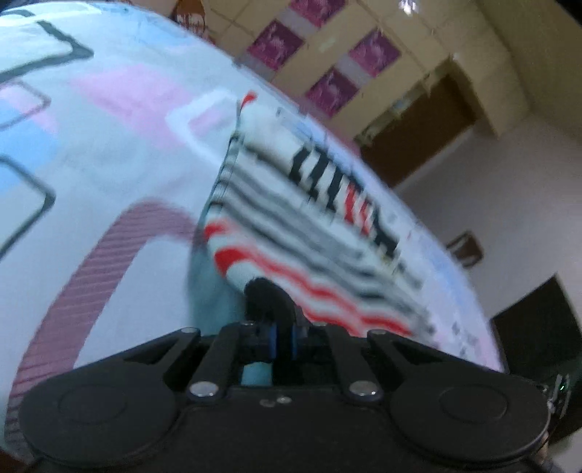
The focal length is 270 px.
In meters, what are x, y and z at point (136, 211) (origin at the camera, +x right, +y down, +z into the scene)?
(-0.098, -0.023, 0.160)

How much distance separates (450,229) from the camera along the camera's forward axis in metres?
2.68

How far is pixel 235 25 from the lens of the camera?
75.53 inches

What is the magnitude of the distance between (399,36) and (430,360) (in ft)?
9.93

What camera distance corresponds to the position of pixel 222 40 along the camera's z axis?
201.5 centimetres

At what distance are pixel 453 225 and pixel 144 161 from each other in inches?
126.18

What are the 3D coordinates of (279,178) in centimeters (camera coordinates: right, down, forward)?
(-0.6, -8.3, 32.1)

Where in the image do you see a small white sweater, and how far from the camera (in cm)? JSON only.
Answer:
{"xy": [291, 226], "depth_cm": 27.9}

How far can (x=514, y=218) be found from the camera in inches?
78.81

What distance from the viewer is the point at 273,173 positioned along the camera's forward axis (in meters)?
0.32

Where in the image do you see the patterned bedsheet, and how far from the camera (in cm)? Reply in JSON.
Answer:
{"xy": [91, 153], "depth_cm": 15.2}

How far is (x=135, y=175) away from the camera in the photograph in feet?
0.57

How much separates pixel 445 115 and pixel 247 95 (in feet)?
11.83

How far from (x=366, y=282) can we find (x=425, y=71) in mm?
2981

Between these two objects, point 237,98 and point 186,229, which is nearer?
point 186,229

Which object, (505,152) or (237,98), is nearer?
(237,98)

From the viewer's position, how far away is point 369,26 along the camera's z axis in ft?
6.17

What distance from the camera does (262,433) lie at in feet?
0.15

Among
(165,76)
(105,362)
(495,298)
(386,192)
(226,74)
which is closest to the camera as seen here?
(105,362)
